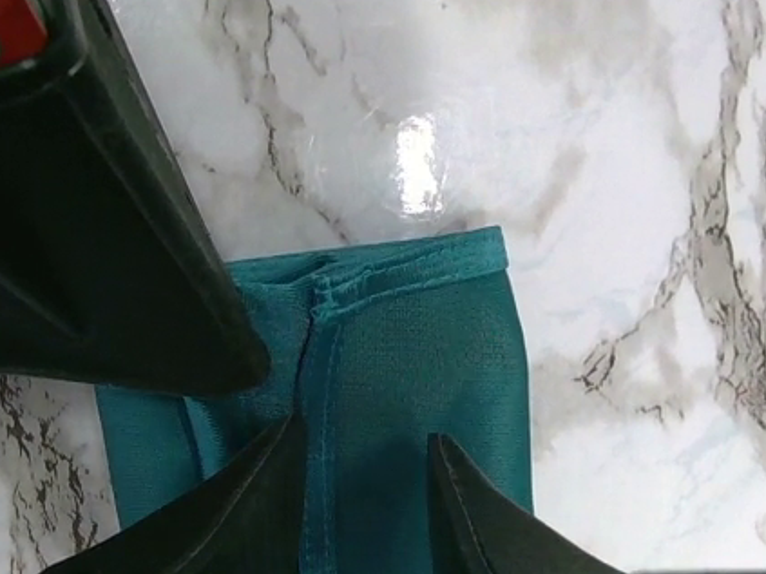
Input: What side-to-side motion aligns the claw with the soft teal cloth napkin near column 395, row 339? Use a full sentence.
Output: Measured left/right from the fingertips, the soft teal cloth napkin sits 8mm right.
Input: would 50mm of forward travel leave the gripper short of the soft teal cloth napkin
Return a boolean.
Output: false
